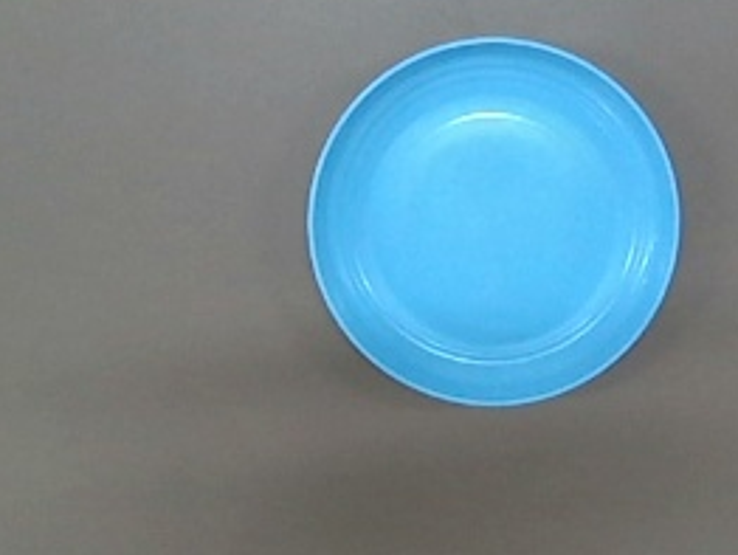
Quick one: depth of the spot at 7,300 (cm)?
62.9 centimeters
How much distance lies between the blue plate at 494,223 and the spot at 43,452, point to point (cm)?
28.9 centimeters
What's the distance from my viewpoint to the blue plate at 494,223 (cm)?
59.4 centimeters
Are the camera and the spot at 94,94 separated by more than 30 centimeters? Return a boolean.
True
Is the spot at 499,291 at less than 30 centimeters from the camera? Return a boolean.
False
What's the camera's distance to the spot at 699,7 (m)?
0.571 meters
